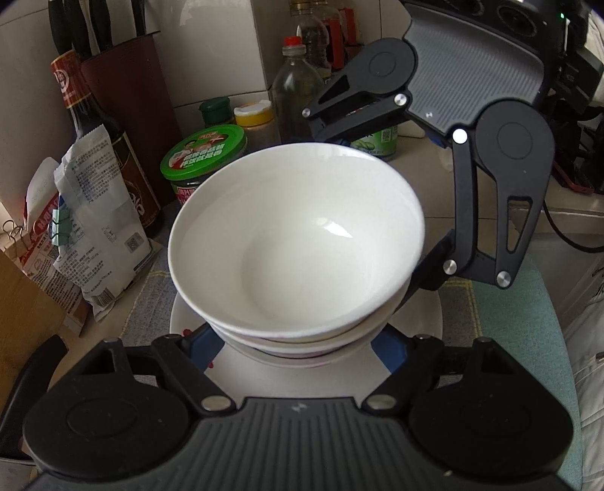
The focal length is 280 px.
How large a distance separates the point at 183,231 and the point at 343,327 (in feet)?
0.27

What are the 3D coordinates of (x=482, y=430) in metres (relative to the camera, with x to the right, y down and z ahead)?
(0.040, 0.039, 0.043)

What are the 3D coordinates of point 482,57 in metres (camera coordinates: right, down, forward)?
(0.090, -0.096, 0.092)

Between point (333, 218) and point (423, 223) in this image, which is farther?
point (333, 218)

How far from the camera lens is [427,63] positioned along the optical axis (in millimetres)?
114

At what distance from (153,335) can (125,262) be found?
8.3 centimetres

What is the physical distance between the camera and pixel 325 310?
0.427 feet

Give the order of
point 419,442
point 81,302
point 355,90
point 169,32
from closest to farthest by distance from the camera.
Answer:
point 419,442 → point 355,90 → point 81,302 → point 169,32

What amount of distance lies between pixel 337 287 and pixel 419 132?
0.37 m

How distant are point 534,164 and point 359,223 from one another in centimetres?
9.6

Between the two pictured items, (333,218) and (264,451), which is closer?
(264,451)

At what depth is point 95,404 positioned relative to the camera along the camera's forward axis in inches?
1.93

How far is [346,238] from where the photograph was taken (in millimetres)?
153

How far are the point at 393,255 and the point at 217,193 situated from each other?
0.302ft

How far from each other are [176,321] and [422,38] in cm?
23.3

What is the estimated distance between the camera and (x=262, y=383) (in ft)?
0.56

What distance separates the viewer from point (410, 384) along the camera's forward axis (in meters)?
0.07

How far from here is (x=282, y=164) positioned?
150mm

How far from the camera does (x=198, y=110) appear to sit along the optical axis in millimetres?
343

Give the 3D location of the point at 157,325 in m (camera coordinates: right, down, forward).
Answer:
(-0.129, 0.065, 0.226)

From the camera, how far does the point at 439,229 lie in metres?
0.27

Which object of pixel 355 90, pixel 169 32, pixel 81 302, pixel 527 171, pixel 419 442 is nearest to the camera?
pixel 419 442

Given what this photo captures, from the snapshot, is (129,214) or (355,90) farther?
(129,214)
